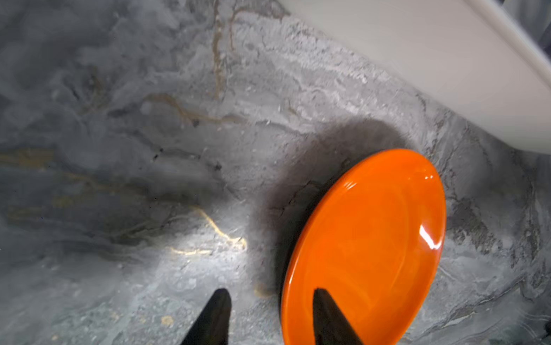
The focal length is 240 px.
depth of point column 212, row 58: 11.1 cm
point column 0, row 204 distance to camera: 8.8 cm
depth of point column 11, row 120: 8.5 cm
